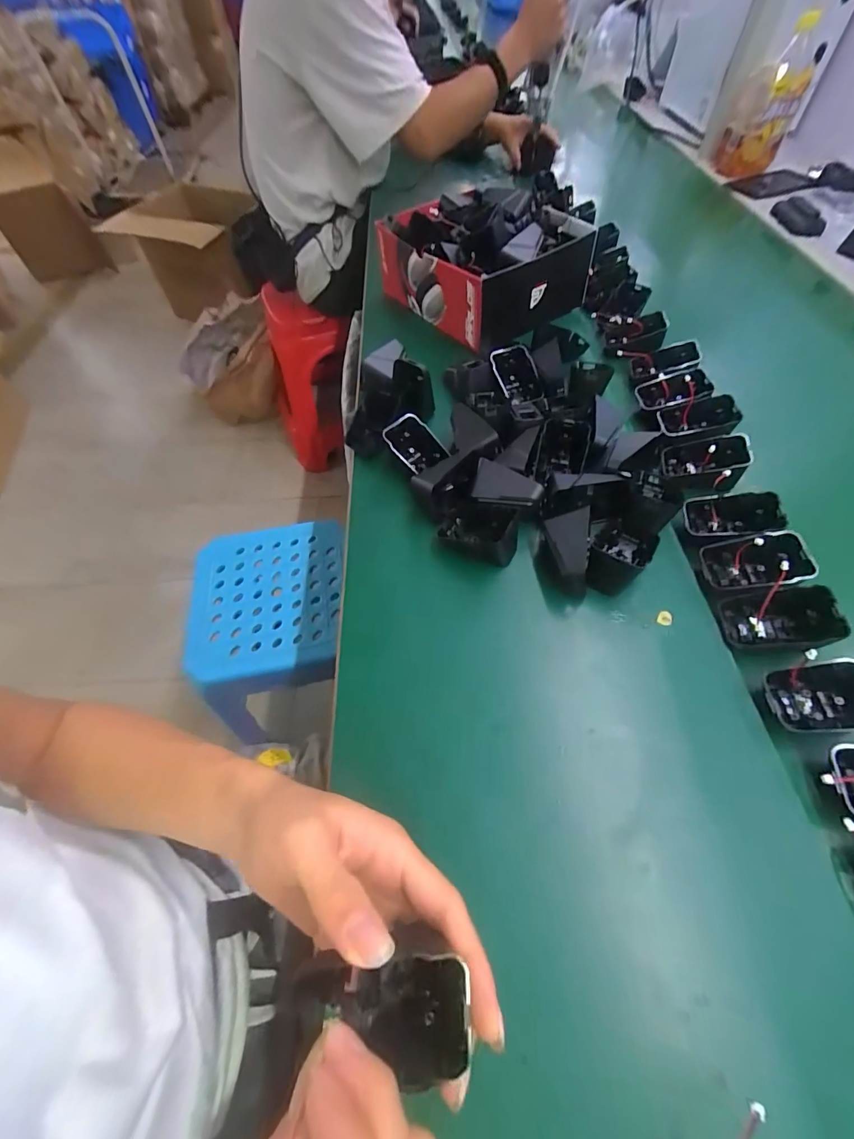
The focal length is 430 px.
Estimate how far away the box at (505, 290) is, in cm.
58.7
